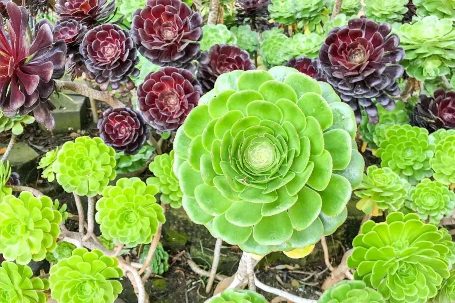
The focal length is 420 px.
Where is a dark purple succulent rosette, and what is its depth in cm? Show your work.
Pixel: (363, 65)
Edges: (352, 19), (377, 121)
Size in the image = sqrt((377 - 352)**2 + (121 - 19)**2) = 105 px
Actual size ~ 18.6 cm
Distance from the camera = focal length * actual size / size in the image = 420 * 18.6 / 105 = 74.4 cm
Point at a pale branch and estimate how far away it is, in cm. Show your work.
Pixel: (89, 92)
Edges: (55, 81), (124, 104)
Size in the image = sqrt((124 - 55)**2 + (104 - 81)**2) = 73 px
Actual size ~ 15.2 cm
Distance from the camera = focal length * actual size / size in the image = 420 * 15.2 / 73 = 87.5 cm
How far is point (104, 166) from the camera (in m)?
0.772
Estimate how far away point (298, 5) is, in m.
0.952
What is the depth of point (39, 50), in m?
0.689
